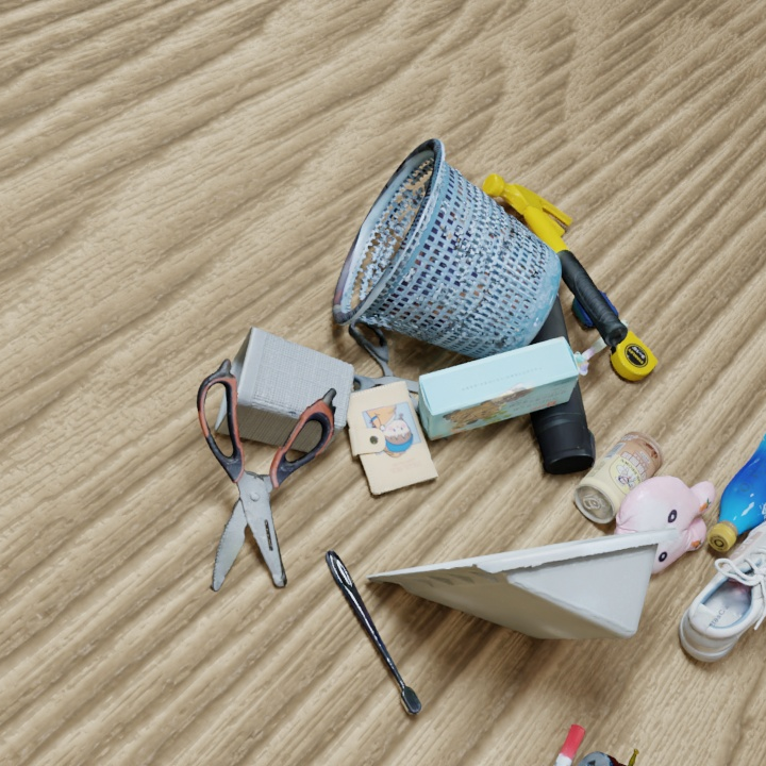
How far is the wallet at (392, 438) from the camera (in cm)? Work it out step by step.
Edge pixels: (368, 388), (403, 488)
Real size across the view ≈ 11.4 cm
Size in pixels = √((403 - 368)² + (488 - 388)²) = 106 px
Focal length ≈ 980 px
Distance = focal length · real size / size in pixels = 980 · 11.4 / 106 = 105.4 cm
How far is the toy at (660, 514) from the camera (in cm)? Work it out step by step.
Edge pixels: (615, 526), (706, 526)
Real size across the view ≈ 10.5 cm
Size in pixels = 706 - 615 = 91 px
Distance = focal length · real size / size in pixels = 980 · 10.5 / 91 = 113.1 cm
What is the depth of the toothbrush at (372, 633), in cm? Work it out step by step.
Edge pixels: (327, 550), (417, 714)
Real size across the view ≈ 18.3 cm
Size in pixels = √((417 - 327)² + (714 - 550)²) = 187 px
Distance = focal length · real size / size in pixels = 980 · 18.3 / 187 = 95.9 cm
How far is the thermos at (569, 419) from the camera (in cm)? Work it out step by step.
Edge pixels: (551, 308), (589, 468)
Real size across the view ≈ 19.9 cm
Size in pixels = √((589 - 551)² + (468 - 308)²) = 164 px
Distance = focal length · real size / size in pixels = 980 · 19.9 / 164 = 118.9 cm
